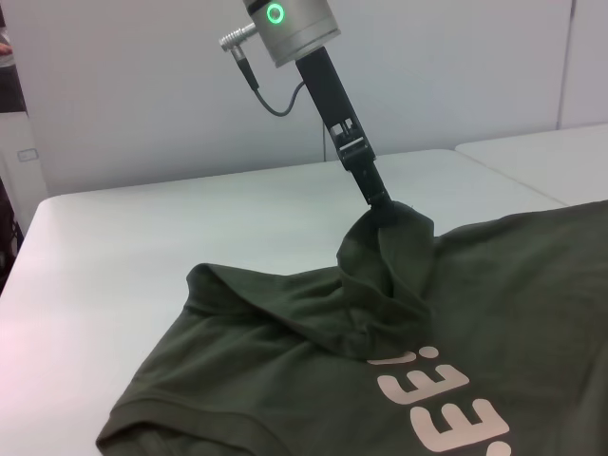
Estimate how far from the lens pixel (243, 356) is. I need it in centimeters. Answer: I'd estimate 41.2 cm.
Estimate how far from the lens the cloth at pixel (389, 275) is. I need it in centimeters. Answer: I'd estimate 47.7 cm.
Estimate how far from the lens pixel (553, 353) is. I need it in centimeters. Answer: I'd estimate 40.4 cm.
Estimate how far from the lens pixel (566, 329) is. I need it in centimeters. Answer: I'd estimate 43.0 cm.
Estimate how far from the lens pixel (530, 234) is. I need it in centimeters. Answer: I'd estimate 57.8 cm.
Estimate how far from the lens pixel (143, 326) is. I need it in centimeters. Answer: I'd estimate 46.6 cm.
